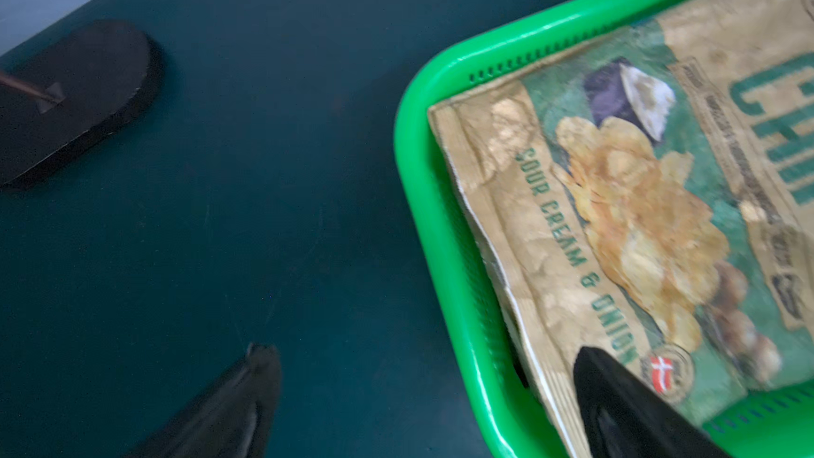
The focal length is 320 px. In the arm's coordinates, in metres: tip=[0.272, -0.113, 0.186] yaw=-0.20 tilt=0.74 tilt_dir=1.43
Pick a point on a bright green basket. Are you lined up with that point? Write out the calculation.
Bright green basket: at (793, 431)
Going straight down, the gripper lands at: (439, 310)
Gap right in the image ~ 0.178 m
Gap up in the image ~ -0.047 m
Image right, in the arm's axes = (cos(yaw), sin(yaw)) = (cos(-0.20), sin(-0.20)) = (0.980, -0.199)
Image up, in the arm's axes = (-sin(yaw), cos(yaw)) = (0.199, 0.980)
Move = gap right * image right + gap up * image up = 0.178 * (0.980, -0.199) + (-0.047) * (0.199, 0.980) = (0.165, -0.081) m
Target = tip + move = (0.272, -0.113) + (0.165, -0.081) = (0.437, -0.194) m
Length of the move = sqrt(0.165**2 + (-0.081)**2) = 0.184 m
Lined up (within 0.02 m)? 0.184 >= 0.02, so no
